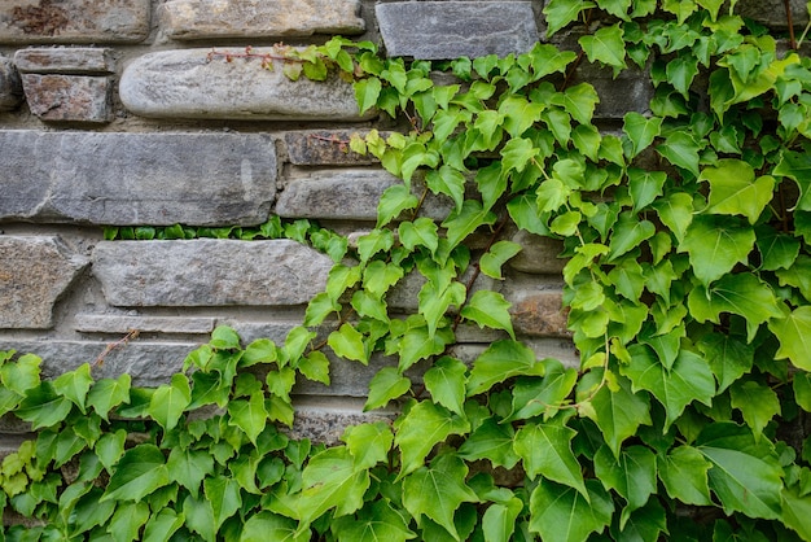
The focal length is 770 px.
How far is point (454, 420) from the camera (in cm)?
104.4
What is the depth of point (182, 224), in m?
1.11
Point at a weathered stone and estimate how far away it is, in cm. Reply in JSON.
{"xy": [228, 90], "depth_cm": 108.8}
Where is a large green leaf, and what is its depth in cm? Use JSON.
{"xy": [742, 470], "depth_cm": 97.7}
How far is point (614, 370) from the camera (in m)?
1.01
